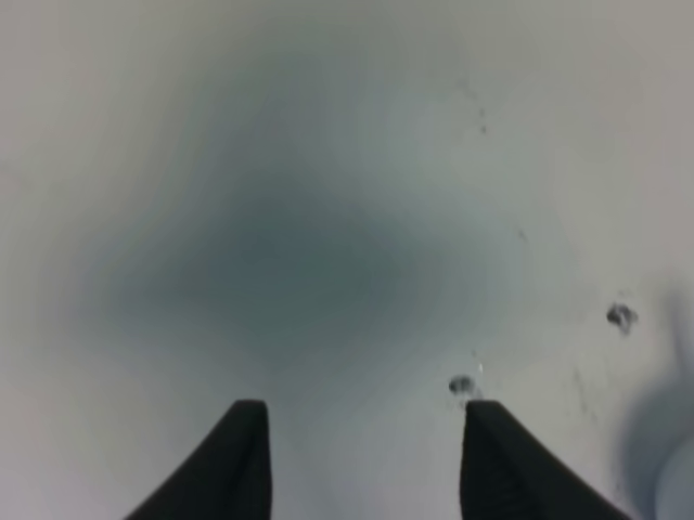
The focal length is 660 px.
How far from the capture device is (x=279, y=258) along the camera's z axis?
9.31 inches

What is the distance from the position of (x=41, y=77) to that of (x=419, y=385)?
17.0 centimetres

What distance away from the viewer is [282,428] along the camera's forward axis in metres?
0.239

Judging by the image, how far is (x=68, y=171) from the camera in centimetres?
22.9

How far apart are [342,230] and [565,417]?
108 mm

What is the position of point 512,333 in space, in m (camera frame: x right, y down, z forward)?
(0.059, 0.025, 0.244)

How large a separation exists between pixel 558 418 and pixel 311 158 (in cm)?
13.2

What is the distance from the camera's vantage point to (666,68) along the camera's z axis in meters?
0.242

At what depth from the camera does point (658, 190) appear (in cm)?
24.4

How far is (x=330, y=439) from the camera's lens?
0.791ft

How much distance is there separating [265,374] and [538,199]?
0.118 meters

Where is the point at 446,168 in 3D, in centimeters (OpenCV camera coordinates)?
(3.4, -3.5, 23.9)

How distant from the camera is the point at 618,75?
241mm

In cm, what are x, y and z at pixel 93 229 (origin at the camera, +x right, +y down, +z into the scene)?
(-9.0, -1.3, 23.1)

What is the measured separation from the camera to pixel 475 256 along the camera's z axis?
24.1 cm

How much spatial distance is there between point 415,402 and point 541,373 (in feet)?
0.157

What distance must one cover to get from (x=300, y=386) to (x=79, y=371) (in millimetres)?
78

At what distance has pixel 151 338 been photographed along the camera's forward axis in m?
0.235
